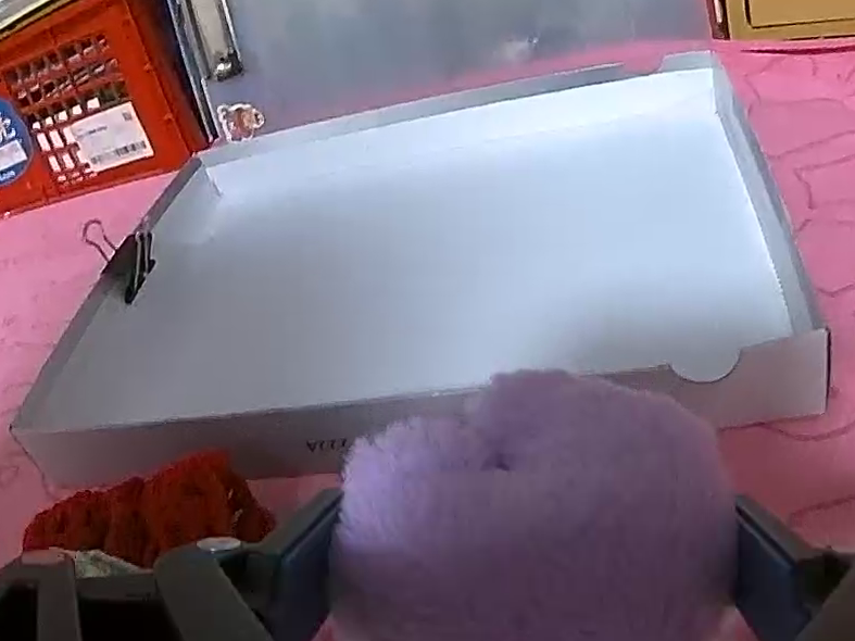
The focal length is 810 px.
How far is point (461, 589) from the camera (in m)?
0.110
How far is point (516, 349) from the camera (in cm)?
29.5
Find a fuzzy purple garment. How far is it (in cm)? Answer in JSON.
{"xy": [529, 543], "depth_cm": 11.2}
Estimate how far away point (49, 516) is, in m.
0.217
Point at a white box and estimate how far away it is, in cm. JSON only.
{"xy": [348, 274], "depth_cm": 35.5}
